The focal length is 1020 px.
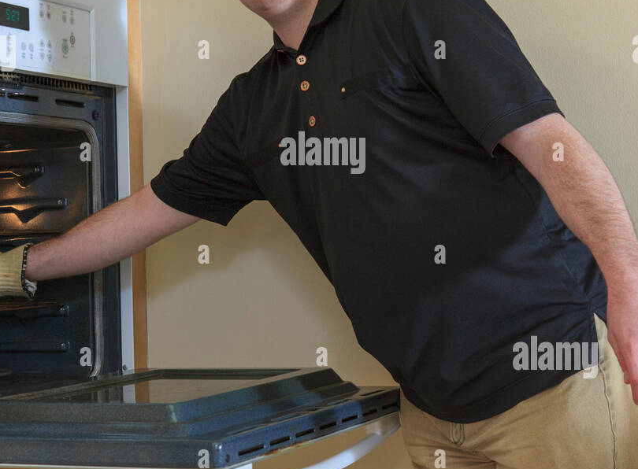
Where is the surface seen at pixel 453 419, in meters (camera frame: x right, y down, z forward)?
(0.23, 0.31, 1.74)

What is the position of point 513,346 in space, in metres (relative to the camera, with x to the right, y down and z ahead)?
(0.31, 0.18, 1.62)

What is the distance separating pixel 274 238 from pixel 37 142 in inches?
21.3

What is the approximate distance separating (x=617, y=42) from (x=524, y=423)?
2.35ft

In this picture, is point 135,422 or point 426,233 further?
point 426,233

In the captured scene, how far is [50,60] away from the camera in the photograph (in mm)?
2010

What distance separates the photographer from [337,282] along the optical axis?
1.78 m

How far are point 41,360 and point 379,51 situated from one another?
0.99 m

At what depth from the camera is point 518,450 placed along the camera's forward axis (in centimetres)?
167

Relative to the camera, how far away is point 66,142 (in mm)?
2164

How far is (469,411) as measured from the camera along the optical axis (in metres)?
1.70

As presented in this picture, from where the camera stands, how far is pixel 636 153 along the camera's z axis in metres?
1.84

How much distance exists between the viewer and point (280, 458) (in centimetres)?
229

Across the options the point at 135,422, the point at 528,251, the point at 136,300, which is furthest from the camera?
the point at 136,300

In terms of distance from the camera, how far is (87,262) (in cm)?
204

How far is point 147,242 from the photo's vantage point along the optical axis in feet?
6.82

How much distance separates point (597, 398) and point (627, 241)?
333 mm

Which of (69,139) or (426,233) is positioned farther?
(69,139)

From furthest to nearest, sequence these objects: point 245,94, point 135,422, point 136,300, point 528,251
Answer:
point 136,300, point 245,94, point 528,251, point 135,422

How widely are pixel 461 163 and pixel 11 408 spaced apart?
2.59ft

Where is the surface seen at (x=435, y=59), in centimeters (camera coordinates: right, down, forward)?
(19, -28, 160)

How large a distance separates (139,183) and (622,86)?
1.08 metres

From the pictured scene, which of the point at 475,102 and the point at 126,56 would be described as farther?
the point at 126,56
